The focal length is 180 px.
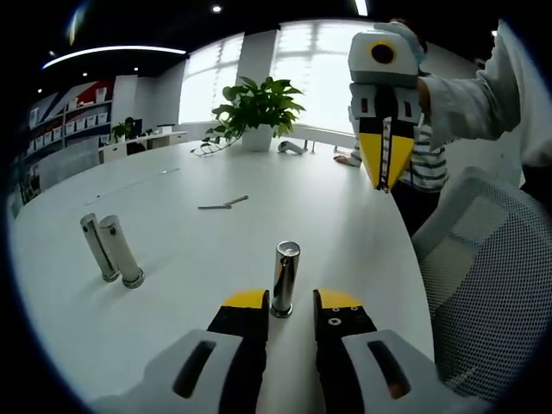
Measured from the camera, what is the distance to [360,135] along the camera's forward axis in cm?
13.9

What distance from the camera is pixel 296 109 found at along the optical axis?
701mm

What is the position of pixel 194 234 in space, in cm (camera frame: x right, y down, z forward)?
(-11.5, 2.9, 19.8)

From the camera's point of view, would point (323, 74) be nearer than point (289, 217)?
No

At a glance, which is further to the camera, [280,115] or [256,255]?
[280,115]

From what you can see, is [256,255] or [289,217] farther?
[289,217]

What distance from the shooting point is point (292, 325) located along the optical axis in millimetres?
114

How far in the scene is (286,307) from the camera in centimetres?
11.9

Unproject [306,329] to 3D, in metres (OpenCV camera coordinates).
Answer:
(0.013, 0.087, 0.112)

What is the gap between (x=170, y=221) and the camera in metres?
0.213

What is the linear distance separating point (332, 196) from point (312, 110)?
2248 millimetres

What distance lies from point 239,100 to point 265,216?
27.98 inches

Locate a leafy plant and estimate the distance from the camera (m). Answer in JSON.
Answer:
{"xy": [256, 109], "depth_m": 0.674}

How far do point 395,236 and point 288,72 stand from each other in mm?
2754

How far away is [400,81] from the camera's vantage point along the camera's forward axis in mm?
131

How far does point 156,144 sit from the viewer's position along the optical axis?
101.98 inches

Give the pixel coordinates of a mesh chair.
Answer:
[492,275]

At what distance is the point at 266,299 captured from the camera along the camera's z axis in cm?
9.3

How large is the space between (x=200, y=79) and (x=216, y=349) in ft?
13.890
